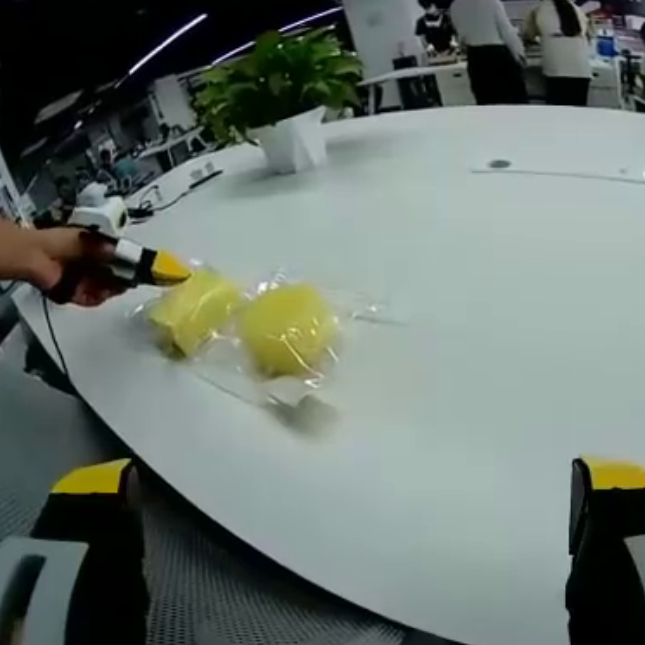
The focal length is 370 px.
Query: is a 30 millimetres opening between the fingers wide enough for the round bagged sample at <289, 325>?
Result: No
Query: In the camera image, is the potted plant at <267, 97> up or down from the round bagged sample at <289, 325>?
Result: Up
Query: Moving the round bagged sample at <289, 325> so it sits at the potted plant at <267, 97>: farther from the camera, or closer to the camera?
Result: Farther
